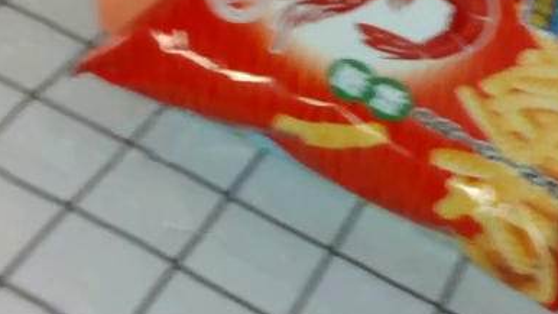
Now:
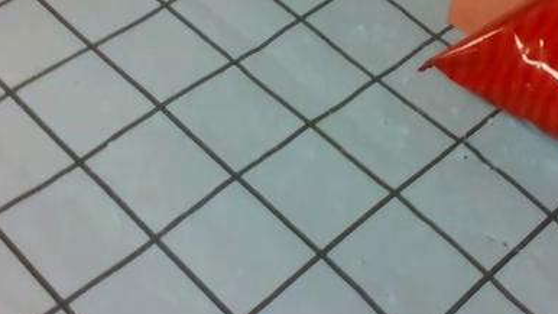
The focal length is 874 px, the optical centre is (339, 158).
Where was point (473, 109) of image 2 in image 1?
[135, 108]
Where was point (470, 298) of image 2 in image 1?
[163, 289]
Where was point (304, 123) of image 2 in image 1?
out of view
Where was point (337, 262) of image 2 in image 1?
[21, 286]
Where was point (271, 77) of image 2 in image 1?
out of view
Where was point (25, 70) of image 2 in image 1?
out of view
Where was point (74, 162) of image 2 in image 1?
out of view
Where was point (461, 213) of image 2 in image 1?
[140, 210]
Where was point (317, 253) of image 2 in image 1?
out of view
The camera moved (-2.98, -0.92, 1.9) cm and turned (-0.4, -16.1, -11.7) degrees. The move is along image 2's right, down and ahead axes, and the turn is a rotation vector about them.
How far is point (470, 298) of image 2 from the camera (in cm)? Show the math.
In image 1: (163, 289)
Lens distortion: small
With the camera's turn undone = (163, 289) rotated by (0.4, 16.1, 11.7) degrees = (388, 267)
Shift in x = 388 - 470 = -82 px
Pixels from centre = 388 - 339 = 49 px
Depth = (focal length * move right - pixels from centre * move ahead) / shift = (874 * (-2.98) - 49 * 1.9) / (-82) = (-2604.52 - 93.1) / (-82) = -2697.62 / (-82) = 32.9 cm
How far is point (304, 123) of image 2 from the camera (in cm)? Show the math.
In image 1: out of view, so can't triangulate
Depth by eye ~ 36.2 cm
